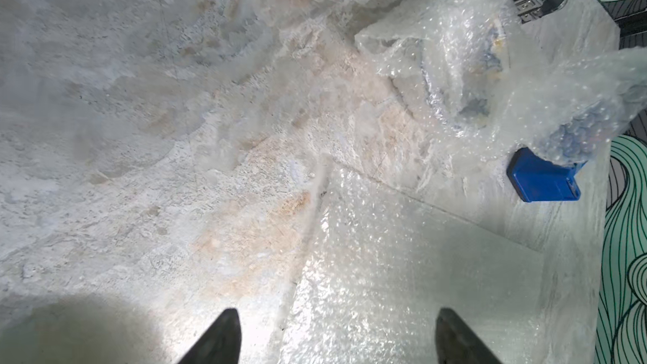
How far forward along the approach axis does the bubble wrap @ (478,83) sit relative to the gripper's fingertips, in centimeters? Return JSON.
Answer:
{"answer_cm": 18.3}
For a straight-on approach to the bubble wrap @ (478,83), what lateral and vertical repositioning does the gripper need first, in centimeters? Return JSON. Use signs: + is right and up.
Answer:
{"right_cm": 12.2, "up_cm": 3.2}
